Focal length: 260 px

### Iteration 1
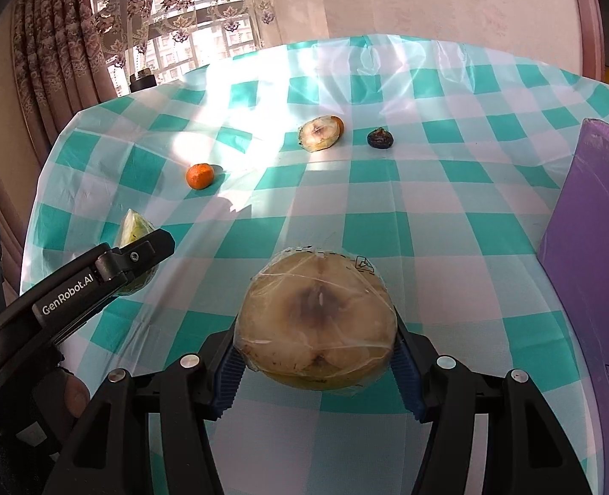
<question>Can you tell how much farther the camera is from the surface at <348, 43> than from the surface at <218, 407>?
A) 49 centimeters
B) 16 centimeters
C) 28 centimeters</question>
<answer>C) 28 centimeters</answer>
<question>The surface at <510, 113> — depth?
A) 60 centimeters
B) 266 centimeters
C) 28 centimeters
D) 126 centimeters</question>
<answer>C) 28 centimeters</answer>
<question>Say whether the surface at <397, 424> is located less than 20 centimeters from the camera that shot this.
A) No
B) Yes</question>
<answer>B) Yes</answer>
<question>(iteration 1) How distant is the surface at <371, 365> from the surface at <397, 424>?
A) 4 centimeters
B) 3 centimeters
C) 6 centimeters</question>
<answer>C) 6 centimeters</answer>

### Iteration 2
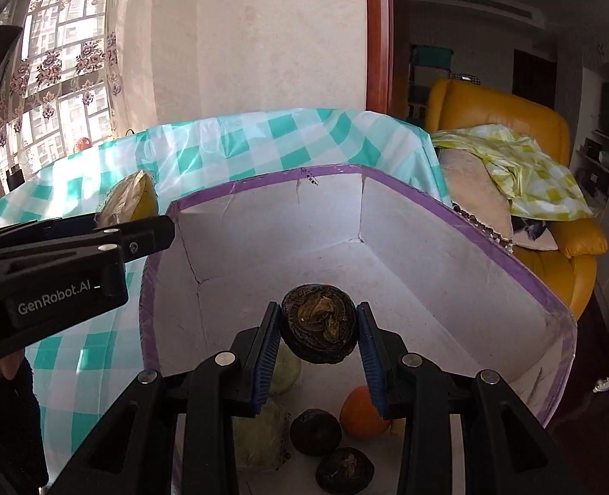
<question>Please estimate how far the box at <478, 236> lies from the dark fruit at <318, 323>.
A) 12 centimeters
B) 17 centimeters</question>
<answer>B) 17 centimeters</answer>
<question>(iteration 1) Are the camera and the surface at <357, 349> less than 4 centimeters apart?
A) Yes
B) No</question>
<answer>B) No</answer>
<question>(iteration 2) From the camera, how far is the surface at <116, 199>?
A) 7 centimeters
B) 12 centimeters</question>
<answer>B) 12 centimeters</answer>

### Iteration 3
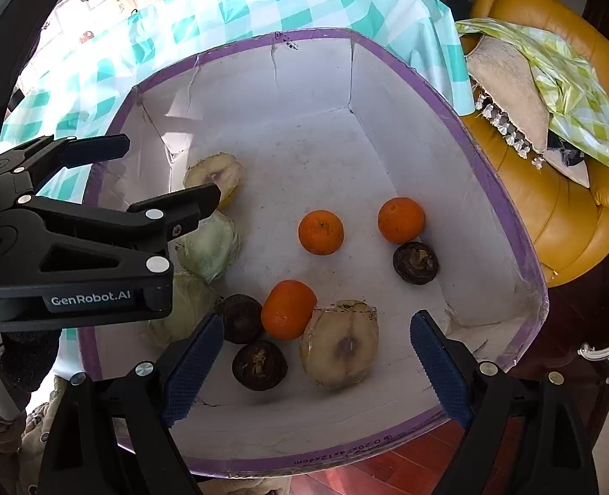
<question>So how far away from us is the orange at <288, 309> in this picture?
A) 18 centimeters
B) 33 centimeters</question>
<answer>A) 18 centimeters</answer>
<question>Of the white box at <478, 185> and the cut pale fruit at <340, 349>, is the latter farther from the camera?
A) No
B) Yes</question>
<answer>B) Yes</answer>
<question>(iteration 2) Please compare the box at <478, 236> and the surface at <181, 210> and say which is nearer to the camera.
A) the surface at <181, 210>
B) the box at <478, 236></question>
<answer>B) the box at <478, 236></answer>

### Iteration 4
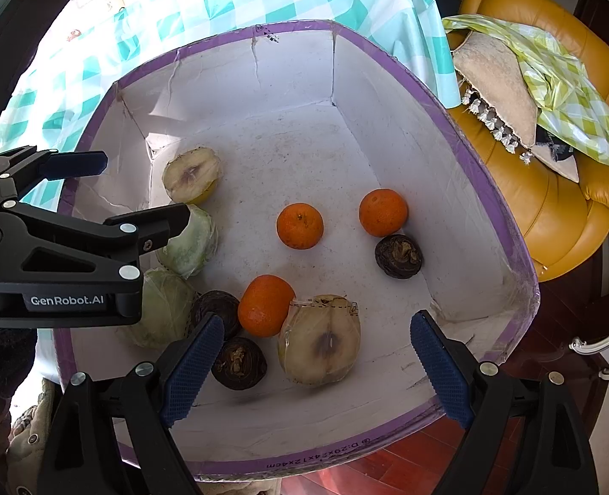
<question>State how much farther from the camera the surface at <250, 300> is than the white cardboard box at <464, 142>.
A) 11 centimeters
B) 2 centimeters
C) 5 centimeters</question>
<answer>C) 5 centimeters</answer>
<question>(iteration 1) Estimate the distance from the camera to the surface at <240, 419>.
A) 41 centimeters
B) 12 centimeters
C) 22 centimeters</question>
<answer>B) 12 centimeters</answer>
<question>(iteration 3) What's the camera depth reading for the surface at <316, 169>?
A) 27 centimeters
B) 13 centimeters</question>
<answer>A) 27 centimeters</answer>
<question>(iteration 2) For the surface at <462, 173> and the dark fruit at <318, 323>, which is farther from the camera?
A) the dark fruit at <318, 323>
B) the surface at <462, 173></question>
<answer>B) the surface at <462, 173></answer>
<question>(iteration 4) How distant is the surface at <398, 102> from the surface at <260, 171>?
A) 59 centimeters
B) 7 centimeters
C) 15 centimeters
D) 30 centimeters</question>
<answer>C) 15 centimeters</answer>
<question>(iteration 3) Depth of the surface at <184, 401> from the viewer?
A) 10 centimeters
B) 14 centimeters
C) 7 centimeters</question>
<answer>C) 7 centimeters</answer>
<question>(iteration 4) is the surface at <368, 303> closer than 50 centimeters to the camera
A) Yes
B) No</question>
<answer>A) Yes</answer>
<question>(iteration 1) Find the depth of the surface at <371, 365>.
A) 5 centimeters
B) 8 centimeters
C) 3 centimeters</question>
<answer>B) 8 centimeters</answer>
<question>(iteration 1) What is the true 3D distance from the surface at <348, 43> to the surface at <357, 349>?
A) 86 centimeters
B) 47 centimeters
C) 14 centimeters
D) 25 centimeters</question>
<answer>B) 47 centimeters</answer>
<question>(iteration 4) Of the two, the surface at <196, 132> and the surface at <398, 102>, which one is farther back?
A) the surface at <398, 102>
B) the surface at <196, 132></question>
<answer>B) the surface at <196, 132></answer>
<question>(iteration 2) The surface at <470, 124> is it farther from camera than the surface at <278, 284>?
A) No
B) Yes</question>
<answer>B) Yes</answer>
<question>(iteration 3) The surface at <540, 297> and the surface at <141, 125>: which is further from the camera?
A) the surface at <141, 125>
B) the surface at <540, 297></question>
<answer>A) the surface at <141, 125></answer>
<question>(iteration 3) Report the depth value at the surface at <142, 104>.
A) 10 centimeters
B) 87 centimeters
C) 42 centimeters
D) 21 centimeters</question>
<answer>D) 21 centimeters</answer>
